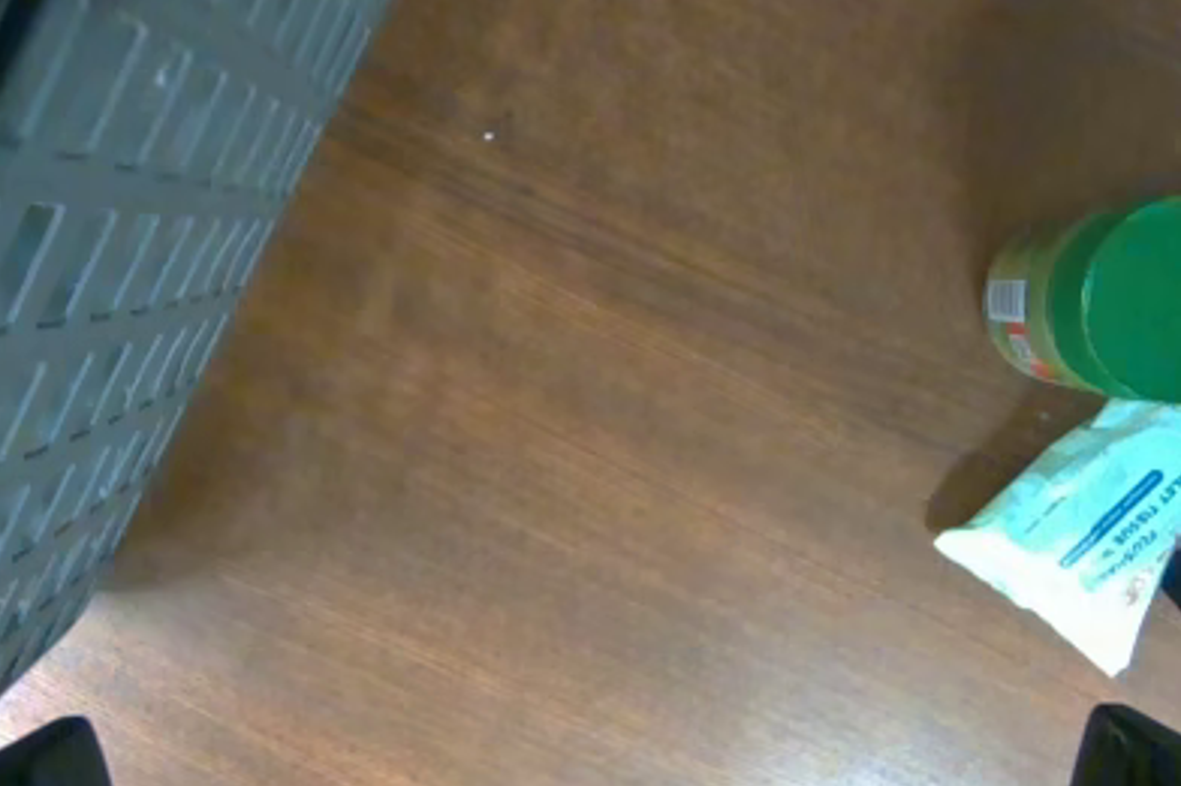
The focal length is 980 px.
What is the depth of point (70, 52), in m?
0.162
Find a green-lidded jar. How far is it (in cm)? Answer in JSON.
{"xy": [1134, 299], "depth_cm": 30.4}
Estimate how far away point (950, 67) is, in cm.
37.8
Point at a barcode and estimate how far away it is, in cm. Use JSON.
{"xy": [1007, 287], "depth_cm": 36.0}
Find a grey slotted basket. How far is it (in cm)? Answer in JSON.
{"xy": [16, 263], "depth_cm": 18.2}
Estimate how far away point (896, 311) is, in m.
0.389
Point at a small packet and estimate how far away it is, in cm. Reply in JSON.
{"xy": [1161, 465], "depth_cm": 35.4}
